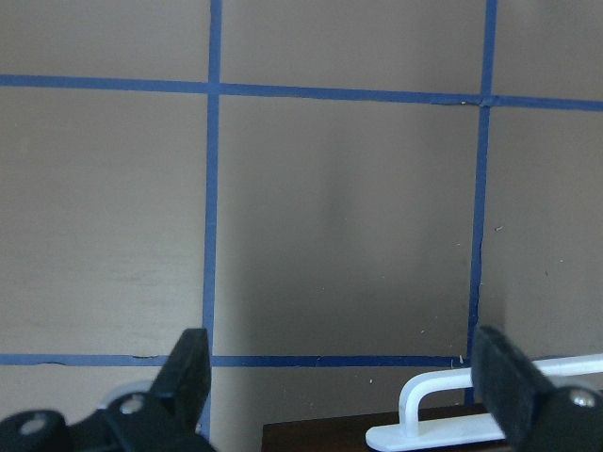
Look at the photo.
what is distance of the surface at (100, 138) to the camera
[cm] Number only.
37.9

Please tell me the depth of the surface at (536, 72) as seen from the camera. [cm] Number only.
40.1

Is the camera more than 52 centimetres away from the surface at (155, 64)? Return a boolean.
False

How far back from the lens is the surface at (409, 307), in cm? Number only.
40.1

